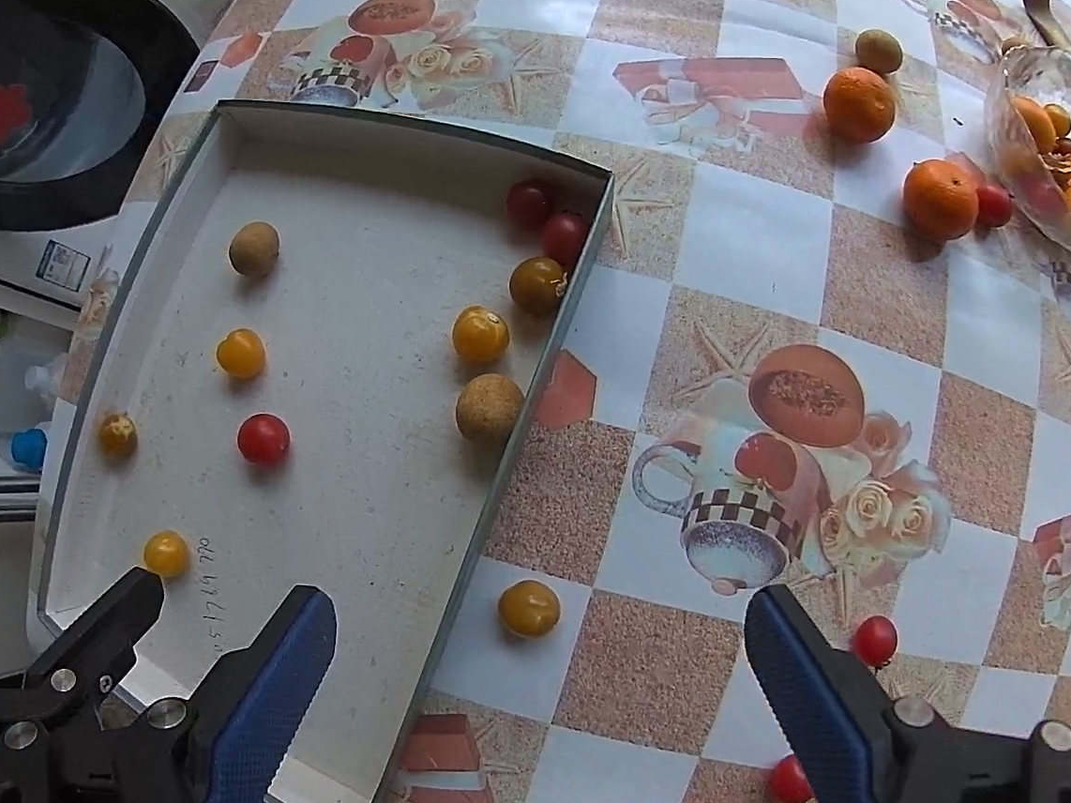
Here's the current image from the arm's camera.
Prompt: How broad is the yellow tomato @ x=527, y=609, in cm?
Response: Probably around 2.4 centimetres.

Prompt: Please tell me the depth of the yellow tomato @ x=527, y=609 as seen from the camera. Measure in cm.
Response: The yellow tomato @ x=527, y=609 sits about 20.8 centimetres away.

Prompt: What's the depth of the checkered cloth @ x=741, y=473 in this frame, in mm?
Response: It's roughly 221 millimetres from the lens.

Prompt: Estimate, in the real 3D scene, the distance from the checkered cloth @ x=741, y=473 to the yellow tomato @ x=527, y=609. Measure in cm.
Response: Straight line: 9.9 centimetres.

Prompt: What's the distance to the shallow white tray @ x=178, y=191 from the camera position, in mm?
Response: Looks like 230 millimetres.

